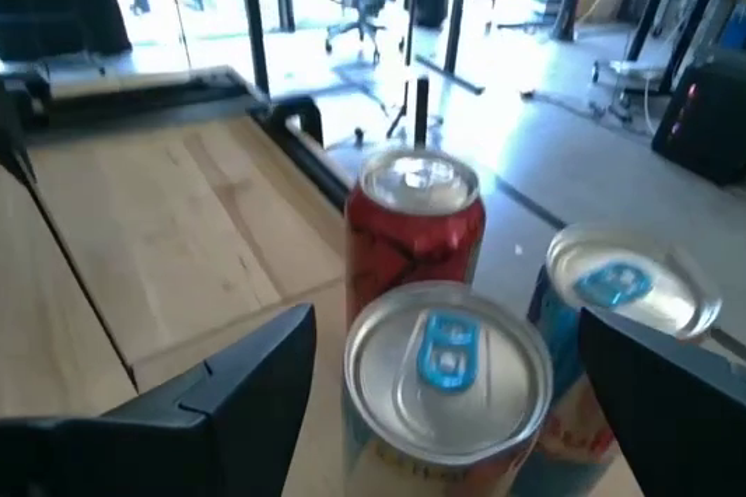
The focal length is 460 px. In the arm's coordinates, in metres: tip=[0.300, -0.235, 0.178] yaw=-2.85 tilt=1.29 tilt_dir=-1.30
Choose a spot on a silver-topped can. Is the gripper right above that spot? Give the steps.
Silver-topped can: pixel (448, 374)
Where the gripper would land: (453, 357)
Offset right in the picture ≈ -0.002 m
Offset up in the picture ≈ -0.006 m
Picture right, in the arm's axes = (cos(yaw), sin(yaw)) = (cos(-2.85), sin(-2.85)) = (-0.958, -0.287)
Picture up, in the arm's axes = (-sin(yaw), cos(yaw)) = (0.287, -0.958)
Move = offset right × picture right + offset up × picture up = -0.002 × (-0.958, -0.287) + (-0.006) × (0.287, -0.958) = (0.000, 0.006) m
Target = tip + move = (0.300, -0.235) + (0.000, 0.006) = (0.300, -0.229) m
Length of the move = √(0.000² + 0.006²) = 0.006 m
Lined up (within 0.02 m)? 0.006 < 0.02, so yes
